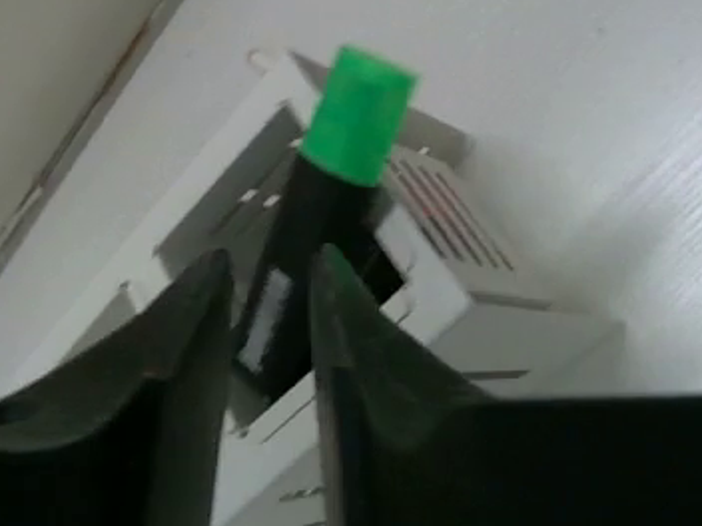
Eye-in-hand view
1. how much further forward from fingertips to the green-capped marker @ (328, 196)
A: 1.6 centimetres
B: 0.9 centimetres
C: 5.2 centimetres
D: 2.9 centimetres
C
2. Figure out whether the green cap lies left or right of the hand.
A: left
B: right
B
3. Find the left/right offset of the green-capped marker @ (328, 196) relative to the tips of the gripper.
Right 1.4 centimetres.
